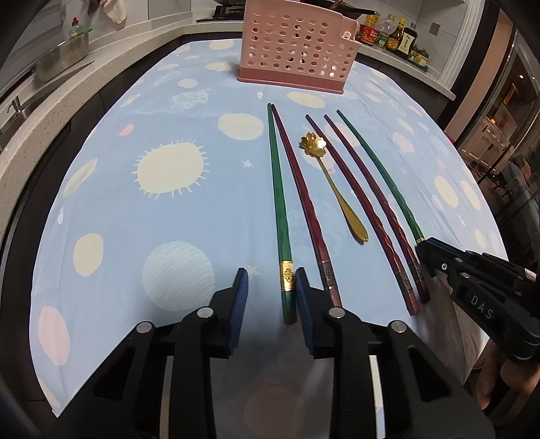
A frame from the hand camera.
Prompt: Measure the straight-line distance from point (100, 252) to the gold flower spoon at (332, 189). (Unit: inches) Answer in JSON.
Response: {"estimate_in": 7.7}

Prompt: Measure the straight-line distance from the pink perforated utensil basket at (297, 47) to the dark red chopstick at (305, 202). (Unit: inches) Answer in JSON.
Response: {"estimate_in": 9.6}

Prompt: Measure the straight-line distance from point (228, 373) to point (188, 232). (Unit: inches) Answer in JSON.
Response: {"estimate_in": 3.8}

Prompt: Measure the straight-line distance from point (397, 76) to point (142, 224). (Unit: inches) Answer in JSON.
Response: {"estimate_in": 41.2}

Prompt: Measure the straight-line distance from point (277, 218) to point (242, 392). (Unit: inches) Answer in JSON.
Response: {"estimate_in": 4.7}

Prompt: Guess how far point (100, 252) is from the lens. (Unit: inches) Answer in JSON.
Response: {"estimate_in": 4.5}

